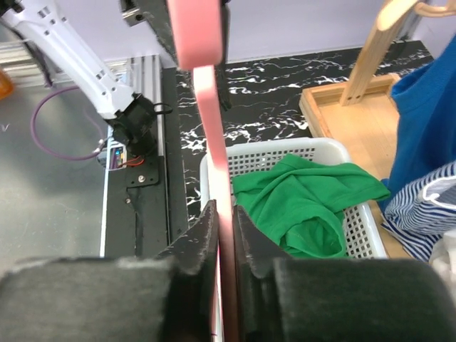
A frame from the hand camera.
<question>The striped cloth at (420, 213) is the target. Which way does the white arm segment at (41, 23) have to move in the image to reach it, right or left?</question>
<answer>Right</answer>
<question>From the camera's view, compared with the white arm segment at (41, 23), is the plain blue garment at (425, 94) right or left?</question>
<answer>Right</answer>
<question>I need the image direction: is the striped cloth at (420, 213) up or down from the plain blue garment at (425, 94) in this shot?</question>
<answer>Down</answer>
<question>which way does the white arm segment at (41, 23) move in the image to get to the striped cloth at (420, 213), up or down?</question>
<answer>Down</answer>
